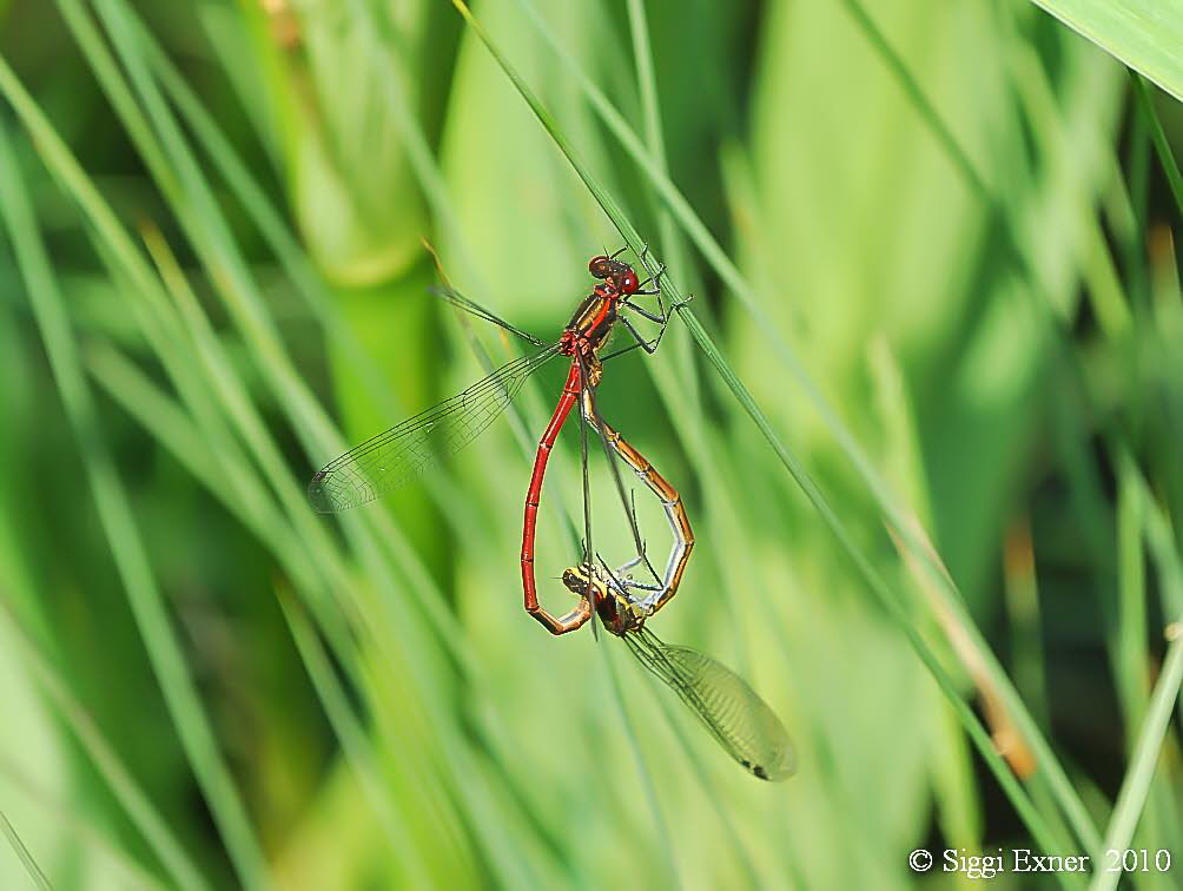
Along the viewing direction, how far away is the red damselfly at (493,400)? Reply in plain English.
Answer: The estimated depth of the red damselfly at (493,400) from the camera is 13.5 cm.
